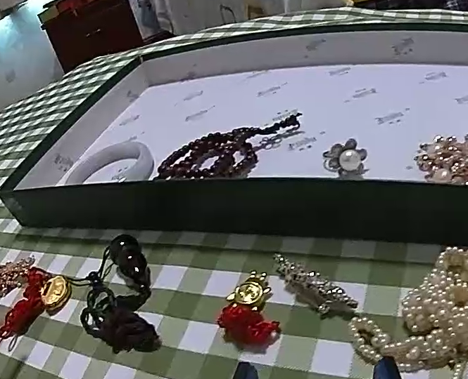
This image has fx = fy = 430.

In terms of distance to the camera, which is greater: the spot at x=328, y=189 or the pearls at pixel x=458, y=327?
the spot at x=328, y=189
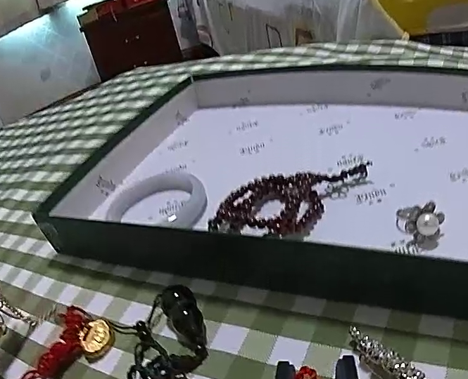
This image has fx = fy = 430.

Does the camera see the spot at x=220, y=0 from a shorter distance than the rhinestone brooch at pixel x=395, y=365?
no
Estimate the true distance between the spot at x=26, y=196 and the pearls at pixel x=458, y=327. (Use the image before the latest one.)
25 cm
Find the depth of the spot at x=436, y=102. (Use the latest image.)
31 cm
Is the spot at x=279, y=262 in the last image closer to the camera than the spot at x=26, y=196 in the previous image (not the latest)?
yes
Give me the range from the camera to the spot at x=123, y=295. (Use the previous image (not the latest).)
21 cm
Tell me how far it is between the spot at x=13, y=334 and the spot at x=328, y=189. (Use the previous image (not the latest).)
19 cm
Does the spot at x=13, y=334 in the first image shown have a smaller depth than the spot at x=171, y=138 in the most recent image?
yes
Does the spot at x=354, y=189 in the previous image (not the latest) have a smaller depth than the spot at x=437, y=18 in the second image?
yes
